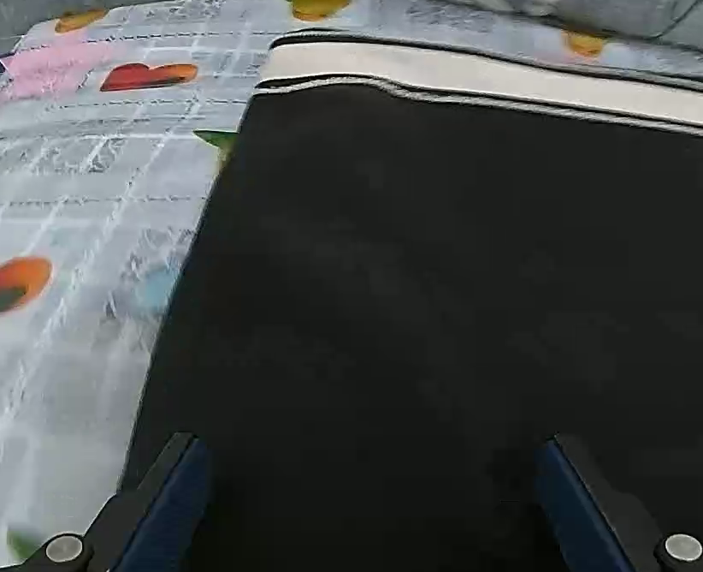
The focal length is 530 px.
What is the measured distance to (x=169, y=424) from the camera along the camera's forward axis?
0.474ft

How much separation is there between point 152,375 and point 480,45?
37.7 centimetres

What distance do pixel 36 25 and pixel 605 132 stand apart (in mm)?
542

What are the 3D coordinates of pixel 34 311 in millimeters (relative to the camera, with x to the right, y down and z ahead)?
(-138, 10, 200)

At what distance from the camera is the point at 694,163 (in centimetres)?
21.2

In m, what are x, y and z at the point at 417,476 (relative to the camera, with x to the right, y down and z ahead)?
(0.017, 0.049, 0.129)

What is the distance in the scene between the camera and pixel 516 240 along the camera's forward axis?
0.18 m

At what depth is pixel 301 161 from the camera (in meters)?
0.22

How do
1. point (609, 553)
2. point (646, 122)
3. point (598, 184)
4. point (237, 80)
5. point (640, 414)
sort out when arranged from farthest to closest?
point (237, 80) > point (646, 122) > point (598, 184) > point (640, 414) > point (609, 553)

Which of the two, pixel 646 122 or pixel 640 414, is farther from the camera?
pixel 646 122

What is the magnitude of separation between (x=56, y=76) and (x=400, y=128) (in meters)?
0.34

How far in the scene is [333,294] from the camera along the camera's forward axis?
170 mm

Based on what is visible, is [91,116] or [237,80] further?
[237,80]

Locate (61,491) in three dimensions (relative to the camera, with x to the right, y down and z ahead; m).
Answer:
(-0.097, 0.066, 0.146)

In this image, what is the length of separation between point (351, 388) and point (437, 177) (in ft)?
0.33

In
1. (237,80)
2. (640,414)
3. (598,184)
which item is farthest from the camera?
(237,80)

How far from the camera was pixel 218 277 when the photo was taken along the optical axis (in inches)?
7.15

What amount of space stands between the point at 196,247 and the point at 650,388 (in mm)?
166

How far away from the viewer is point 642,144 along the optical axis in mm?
220

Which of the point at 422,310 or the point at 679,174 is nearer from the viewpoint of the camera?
the point at 422,310

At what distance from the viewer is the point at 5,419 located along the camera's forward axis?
162mm

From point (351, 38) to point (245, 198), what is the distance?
12.5cm

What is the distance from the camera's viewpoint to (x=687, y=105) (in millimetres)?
239
